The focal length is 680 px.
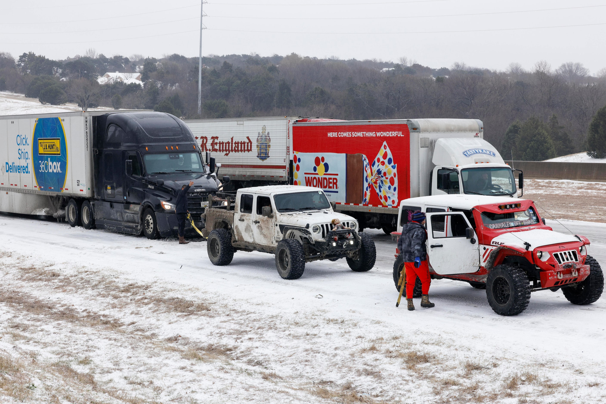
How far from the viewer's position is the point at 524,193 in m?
37.6

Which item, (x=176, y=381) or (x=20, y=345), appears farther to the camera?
(x=20, y=345)

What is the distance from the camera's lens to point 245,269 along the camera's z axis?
595 inches

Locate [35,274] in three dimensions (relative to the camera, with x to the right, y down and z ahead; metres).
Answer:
(-6.02, 1.64, 15.26)

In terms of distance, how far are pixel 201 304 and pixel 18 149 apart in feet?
55.7

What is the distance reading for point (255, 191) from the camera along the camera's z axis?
583 inches

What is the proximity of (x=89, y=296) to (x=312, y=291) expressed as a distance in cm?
436

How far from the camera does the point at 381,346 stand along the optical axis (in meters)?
9.09

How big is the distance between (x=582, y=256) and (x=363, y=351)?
3.95m

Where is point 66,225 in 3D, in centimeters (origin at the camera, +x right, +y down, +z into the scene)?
(-840, 84, 2412)

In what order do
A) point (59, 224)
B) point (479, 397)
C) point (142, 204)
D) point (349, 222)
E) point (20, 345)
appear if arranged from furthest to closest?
point (59, 224), point (142, 204), point (349, 222), point (20, 345), point (479, 397)

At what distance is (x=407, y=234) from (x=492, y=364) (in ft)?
10.6

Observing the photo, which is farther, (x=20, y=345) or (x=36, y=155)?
(x=36, y=155)

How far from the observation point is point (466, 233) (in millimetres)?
10773

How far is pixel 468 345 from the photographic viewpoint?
8898 mm

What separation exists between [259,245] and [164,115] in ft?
31.3

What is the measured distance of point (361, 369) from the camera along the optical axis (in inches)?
330

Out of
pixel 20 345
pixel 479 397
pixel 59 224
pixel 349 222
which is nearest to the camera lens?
pixel 479 397

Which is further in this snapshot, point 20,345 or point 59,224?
point 59,224

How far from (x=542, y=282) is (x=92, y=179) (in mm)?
16541

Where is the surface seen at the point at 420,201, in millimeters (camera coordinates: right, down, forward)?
(2052, -2, 11875)

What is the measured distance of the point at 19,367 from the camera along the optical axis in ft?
27.8

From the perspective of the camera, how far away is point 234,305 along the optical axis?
11680 millimetres
